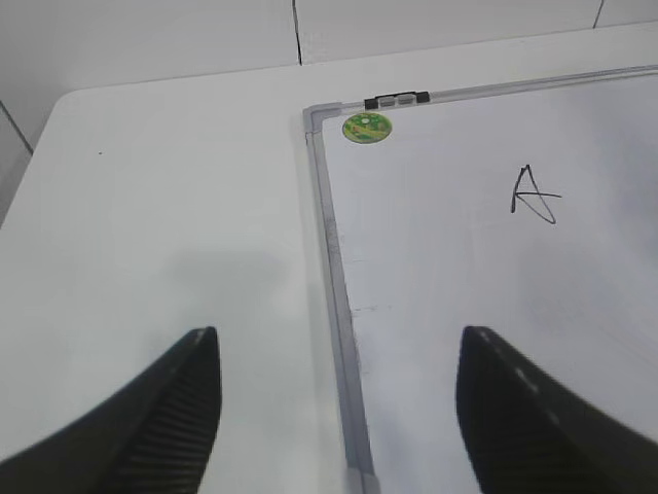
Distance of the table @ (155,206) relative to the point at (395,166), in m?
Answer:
0.240m.
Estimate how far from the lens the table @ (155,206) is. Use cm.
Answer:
49.8cm.
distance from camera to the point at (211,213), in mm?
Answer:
487mm.
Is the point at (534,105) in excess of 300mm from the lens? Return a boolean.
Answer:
True
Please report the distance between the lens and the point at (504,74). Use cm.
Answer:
60.3cm.
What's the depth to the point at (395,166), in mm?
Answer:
507mm.
